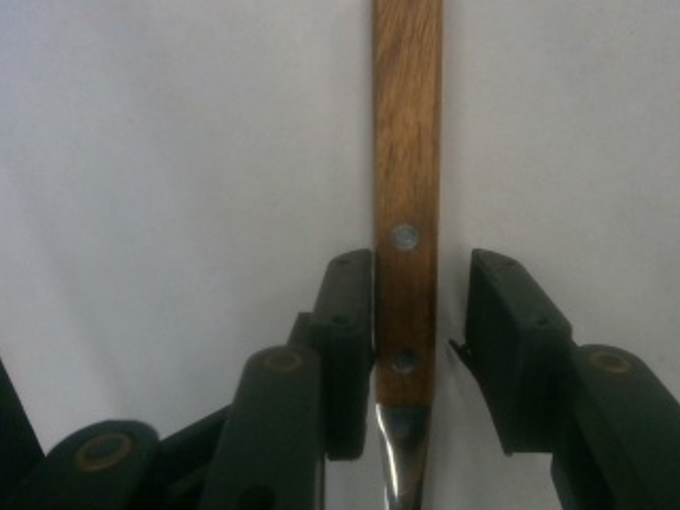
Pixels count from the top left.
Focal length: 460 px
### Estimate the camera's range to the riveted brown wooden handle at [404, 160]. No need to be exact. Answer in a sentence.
The camera sees the riveted brown wooden handle at [404, 160] at a depth of 9 centimetres.

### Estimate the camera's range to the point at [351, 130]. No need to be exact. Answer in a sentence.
The camera sees the point at [351, 130] at a depth of 11 centimetres.

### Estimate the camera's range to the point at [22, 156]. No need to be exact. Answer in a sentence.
The camera sees the point at [22, 156] at a depth of 13 centimetres.

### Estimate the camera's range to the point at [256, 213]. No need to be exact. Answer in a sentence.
The camera sees the point at [256, 213] at a depth of 12 centimetres.

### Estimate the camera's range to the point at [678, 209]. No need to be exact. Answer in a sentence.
The camera sees the point at [678, 209] at a depth of 10 centimetres.

